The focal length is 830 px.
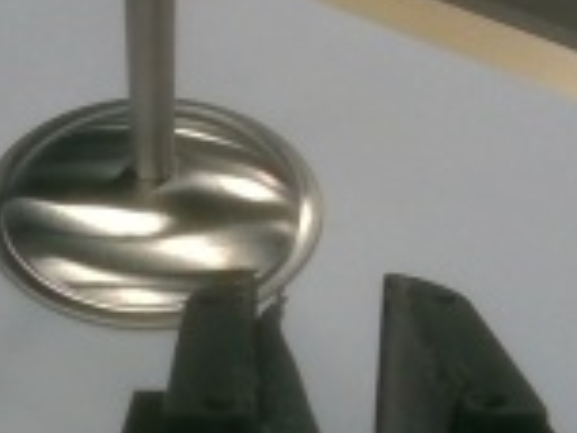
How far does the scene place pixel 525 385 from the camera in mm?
79

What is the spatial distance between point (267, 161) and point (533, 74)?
213mm

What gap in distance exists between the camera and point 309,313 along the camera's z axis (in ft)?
1.08

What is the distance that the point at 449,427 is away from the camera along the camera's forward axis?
75mm

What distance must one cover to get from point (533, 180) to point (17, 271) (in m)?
0.24

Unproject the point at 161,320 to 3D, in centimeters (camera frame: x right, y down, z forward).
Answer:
(-4.9, 4.1, 31.5)

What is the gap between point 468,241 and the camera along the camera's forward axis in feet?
1.22

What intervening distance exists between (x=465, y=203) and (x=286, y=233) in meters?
0.09

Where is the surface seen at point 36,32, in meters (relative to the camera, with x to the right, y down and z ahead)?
(-0.139, -0.101, 0.457)

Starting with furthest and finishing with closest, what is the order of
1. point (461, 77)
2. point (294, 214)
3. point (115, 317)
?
point (461, 77)
point (294, 214)
point (115, 317)

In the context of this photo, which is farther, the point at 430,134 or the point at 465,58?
the point at 465,58

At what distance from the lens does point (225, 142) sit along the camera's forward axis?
391 mm

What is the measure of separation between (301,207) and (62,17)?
0.20 meters

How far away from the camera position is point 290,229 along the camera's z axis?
0.36 metres

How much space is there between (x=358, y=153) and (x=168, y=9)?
0.459 feet

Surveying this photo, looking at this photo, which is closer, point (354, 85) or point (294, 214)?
point (294, 214)

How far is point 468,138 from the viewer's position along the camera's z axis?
0.43m

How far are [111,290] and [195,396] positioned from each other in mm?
250

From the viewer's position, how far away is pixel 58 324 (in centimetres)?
31.2

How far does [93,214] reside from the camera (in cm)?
34.7

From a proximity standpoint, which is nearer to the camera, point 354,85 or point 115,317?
point 115,317

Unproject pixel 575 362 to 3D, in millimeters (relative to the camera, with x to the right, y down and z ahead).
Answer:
(112, 58, 326)

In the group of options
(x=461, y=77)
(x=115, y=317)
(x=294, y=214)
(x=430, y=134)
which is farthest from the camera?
(x=461, y=77)
